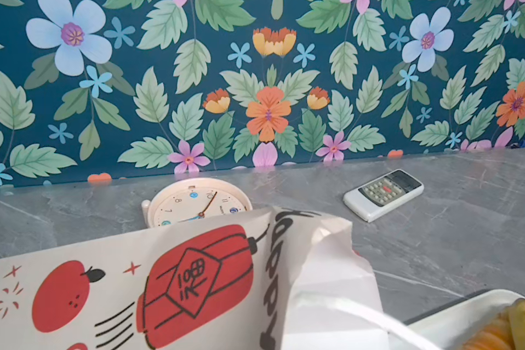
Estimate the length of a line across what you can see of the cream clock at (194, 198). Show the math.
True size ≈ 12.0 cm
Endpoints: (142, 208), (241, 190)
Apparent size = √((241 - 142)² + (208 - 190)²) = 101 px
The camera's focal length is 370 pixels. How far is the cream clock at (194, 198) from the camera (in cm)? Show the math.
Depth = focal length · true size / apparent size = 370 · 12.0 / 101 = 44.0 cm
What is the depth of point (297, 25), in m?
0.500
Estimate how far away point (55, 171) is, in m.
0.516
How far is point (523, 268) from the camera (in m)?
0.472
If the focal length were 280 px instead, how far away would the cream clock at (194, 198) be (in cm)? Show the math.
Depth = focal length · true size / apparent size = 280 · 12.0 / 101 = 33.3 cm
